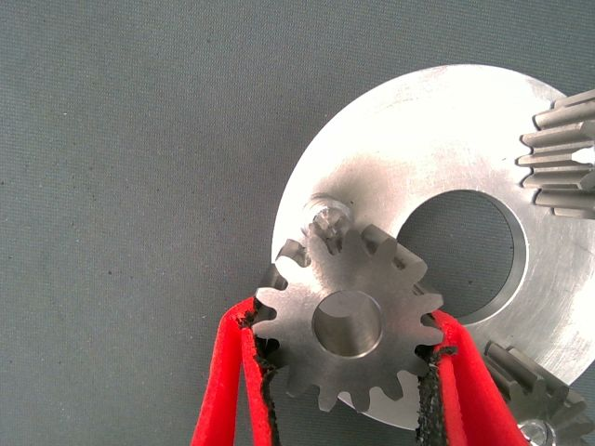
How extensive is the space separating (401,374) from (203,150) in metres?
0.102

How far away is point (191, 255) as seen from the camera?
0.131 m

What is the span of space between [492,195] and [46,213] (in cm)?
15.7

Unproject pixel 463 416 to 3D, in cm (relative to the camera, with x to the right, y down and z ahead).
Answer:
(3.1, 3.7, 6.9)

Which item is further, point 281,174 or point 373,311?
point 281,174

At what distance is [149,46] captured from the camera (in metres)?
0.122

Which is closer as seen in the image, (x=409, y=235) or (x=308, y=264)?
(x=308, y=264)

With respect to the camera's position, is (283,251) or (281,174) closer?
(283,251)

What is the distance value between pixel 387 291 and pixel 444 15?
0.351 feet

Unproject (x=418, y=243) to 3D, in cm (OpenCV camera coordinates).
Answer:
(4.3, 0.6, 13.6)

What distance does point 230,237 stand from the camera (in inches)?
5.17

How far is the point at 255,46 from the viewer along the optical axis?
124 millimetres

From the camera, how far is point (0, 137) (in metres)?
0.123

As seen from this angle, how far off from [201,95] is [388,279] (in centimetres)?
9.2

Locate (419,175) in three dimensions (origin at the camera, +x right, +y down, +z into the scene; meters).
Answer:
(0.039, -0.018, 0.123)

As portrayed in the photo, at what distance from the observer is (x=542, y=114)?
0.120 m

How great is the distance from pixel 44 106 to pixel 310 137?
9.2 cm

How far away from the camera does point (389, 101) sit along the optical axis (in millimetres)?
118

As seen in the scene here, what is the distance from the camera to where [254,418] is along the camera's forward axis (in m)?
0.067

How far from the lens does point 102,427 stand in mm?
138

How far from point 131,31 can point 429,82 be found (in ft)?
0.334
